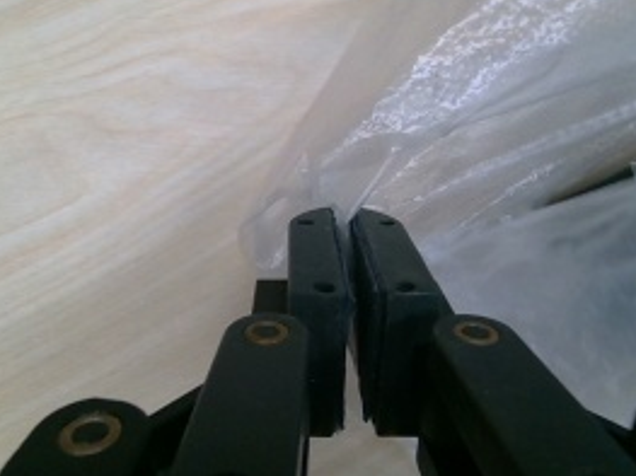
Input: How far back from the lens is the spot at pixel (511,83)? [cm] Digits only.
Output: 15.9
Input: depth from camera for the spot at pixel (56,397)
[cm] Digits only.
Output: 13.3
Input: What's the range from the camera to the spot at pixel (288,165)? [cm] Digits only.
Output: 15.0
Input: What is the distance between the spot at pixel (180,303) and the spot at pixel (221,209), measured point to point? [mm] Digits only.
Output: 28
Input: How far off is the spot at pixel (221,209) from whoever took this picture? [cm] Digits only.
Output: 14.7
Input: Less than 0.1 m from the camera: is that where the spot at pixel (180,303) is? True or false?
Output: false
